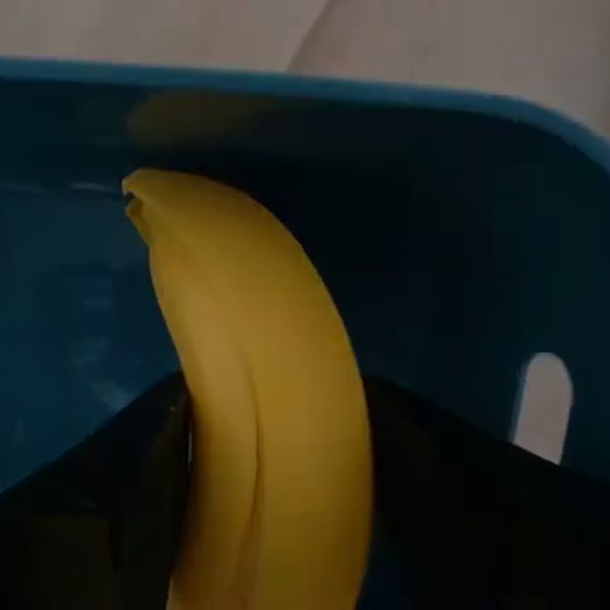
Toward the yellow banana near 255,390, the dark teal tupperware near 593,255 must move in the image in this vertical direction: down.
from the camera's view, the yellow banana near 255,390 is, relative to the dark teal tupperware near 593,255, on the left.
